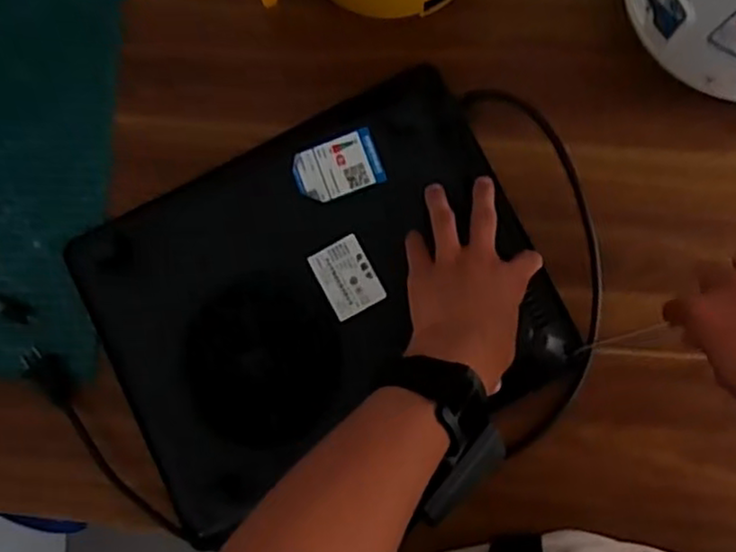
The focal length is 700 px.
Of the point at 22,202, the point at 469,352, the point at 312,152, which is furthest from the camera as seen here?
the point at 22,202

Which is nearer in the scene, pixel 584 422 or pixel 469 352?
pixel 469 352

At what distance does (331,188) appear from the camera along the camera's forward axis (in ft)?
1.746

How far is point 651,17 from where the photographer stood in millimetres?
520

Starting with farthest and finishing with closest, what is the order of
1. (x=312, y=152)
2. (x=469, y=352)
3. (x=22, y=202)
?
(x=22, y=202) > (x=312, y=152) > (x=469, y=352)

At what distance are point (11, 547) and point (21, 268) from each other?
811 mm

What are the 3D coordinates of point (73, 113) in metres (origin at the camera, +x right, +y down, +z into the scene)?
(-0.258, -0.142, 0.613)

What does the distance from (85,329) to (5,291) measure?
74 millimetres

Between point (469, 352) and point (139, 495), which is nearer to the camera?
point (469, 352)

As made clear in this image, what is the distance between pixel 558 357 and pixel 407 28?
0.991ft

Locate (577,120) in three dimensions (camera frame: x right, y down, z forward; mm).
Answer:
(177, -131, 589)

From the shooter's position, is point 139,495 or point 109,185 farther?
point 109,185

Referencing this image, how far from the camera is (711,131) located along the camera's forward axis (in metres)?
0.567

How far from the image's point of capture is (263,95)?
24.06 inches

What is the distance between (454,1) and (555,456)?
0.381 metres

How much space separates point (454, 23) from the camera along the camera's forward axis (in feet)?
1.931

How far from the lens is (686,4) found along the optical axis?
473 millimetres

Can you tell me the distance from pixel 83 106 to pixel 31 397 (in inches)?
9.93

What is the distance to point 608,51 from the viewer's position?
22.71 inches

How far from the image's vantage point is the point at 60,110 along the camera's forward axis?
2.020 feet

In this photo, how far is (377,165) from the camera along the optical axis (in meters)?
0.533

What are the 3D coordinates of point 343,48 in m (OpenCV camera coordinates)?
(-0.021, -0.199, 0.610)

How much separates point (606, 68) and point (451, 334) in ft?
1.037
